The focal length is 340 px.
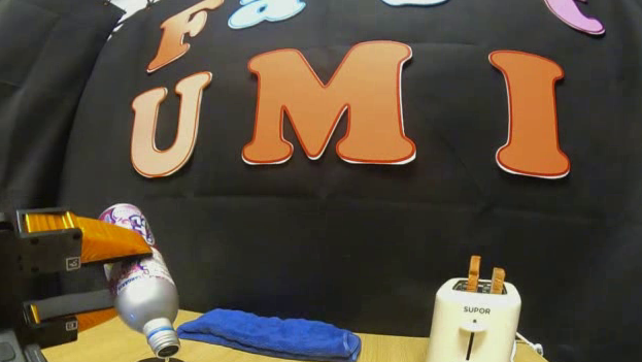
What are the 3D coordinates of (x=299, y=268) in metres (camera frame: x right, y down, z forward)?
(-0.045, 0.204, 0.654)

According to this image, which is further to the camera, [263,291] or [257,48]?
[257,48]

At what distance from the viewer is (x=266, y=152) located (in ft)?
2.33

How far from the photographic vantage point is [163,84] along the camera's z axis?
907mm

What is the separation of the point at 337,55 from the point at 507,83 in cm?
35.7

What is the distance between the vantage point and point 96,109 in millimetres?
1023

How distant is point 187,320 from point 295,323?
261 mm

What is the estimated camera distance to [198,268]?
725 millimetres

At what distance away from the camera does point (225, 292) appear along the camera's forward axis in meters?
0.70

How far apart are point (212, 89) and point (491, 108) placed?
0.65 metres

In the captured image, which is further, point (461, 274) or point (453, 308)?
point (461, 274)

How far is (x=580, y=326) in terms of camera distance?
0.41m

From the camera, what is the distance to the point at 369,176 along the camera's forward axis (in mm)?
621

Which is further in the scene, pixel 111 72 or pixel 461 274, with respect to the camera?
pixel 111 72

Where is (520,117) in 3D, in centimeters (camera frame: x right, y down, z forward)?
(35.1, -15.4, 50.6)

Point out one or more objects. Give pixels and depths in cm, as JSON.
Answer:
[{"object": "toaster", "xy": [472, 337], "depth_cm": 32.4}, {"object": "blue towel", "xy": [273, 337], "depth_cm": 51.5}]

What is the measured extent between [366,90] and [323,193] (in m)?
0.26

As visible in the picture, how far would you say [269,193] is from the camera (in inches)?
27.43
